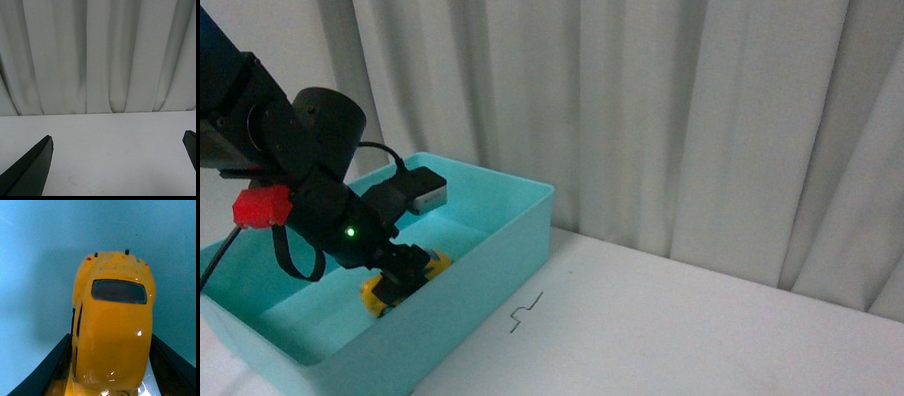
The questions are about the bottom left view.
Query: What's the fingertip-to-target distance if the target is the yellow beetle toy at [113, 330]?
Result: 0.026 m
